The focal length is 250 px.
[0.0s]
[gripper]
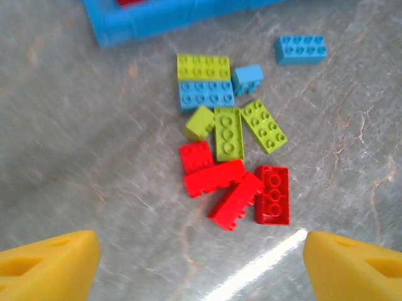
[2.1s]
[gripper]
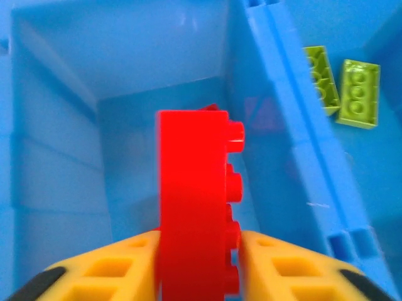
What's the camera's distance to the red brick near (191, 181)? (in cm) 7.5 centimeters.
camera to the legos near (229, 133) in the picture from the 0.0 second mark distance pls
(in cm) 29.2 centimeters.
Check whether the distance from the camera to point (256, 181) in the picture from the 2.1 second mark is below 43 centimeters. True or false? True.
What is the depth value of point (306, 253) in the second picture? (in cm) 7.2 centimeters.
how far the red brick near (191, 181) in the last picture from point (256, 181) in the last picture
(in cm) 12.5 centimeters.
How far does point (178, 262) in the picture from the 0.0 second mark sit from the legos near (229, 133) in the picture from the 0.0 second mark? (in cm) 15.3 centimeters.
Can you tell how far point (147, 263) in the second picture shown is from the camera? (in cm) 6.8 centimeters.
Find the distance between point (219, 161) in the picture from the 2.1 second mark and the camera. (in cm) 7.5 centimeters.
